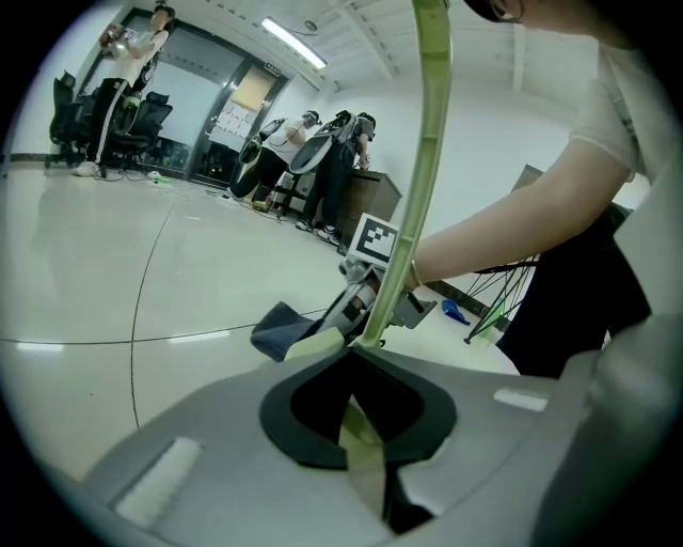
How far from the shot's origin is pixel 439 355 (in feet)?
1.255

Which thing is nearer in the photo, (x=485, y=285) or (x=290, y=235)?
(x=290, y=235)

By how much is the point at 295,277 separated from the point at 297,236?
0.673 meters

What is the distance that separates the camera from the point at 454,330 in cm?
61.4

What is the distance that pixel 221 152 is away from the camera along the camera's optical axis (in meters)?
1.989

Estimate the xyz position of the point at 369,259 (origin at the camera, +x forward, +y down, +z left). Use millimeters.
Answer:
(188, -15, -28)

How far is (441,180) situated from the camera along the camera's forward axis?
136.1cm

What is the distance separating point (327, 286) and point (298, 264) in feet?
0.518

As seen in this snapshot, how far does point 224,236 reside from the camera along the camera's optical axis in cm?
50.7

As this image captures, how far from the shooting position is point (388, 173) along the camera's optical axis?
1670 mm

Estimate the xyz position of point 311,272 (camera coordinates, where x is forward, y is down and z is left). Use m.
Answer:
(0.558, 0.003, 0.123)

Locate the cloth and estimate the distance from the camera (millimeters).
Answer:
(283, 329), 190 millimeters

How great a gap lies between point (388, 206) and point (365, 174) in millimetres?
398

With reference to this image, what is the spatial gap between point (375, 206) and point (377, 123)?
152.0 cm

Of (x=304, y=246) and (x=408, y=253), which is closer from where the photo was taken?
(x=408, y=253)

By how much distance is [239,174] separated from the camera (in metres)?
2.389

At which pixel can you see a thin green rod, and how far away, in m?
(426,171), 0.082 m

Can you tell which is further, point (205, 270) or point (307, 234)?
point (307, 234)

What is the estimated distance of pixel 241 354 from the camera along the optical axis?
177mm
